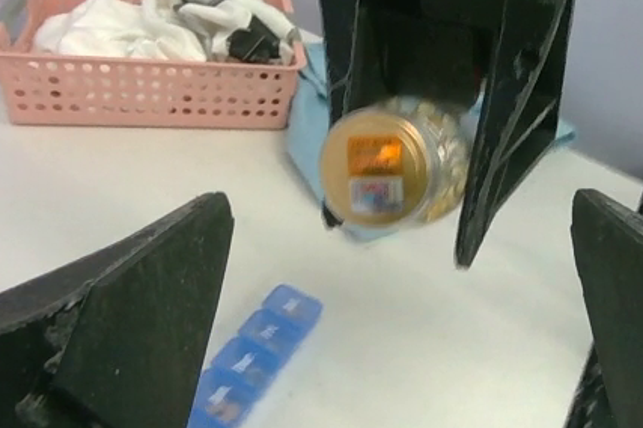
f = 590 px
> Which is closest to the camera between the lid @ (374, 165) and the narrow blue plastic pill-organiser strip @ (240, 376)? Format: JSON
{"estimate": "lid"}
> open gripper how much for the lid @ (374, 165) in centimetres? Format: JSON
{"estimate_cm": 3.6}
